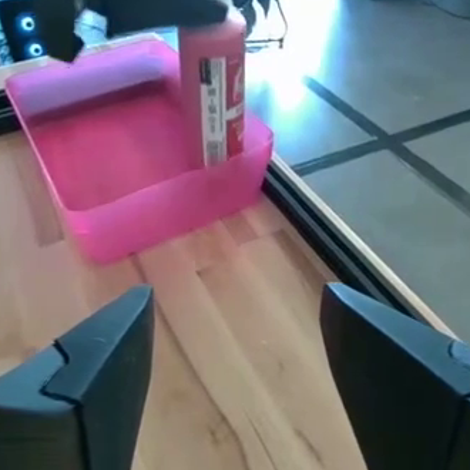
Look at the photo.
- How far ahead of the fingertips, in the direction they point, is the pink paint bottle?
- Around 25.1 cm to go.
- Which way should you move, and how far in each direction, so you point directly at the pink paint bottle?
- Move the gripper 0.6 cm to the left and 6.1 cm up.
